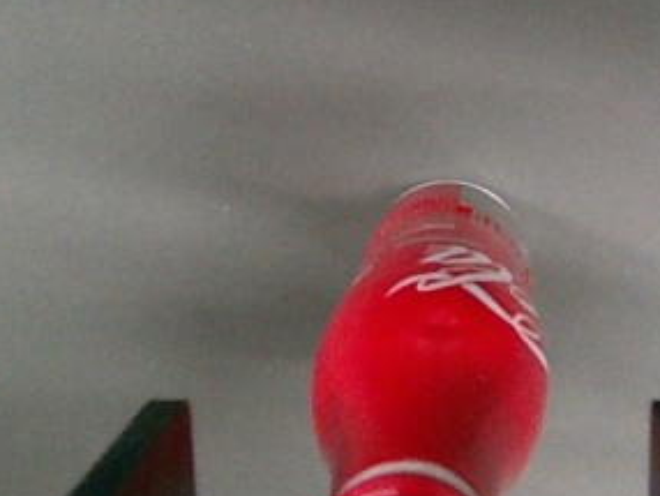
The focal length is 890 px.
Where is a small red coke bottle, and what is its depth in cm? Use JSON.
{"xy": [421, 432], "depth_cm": 14.1}
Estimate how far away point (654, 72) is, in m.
0.292
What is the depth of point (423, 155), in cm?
29.4
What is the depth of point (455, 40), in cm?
29.0
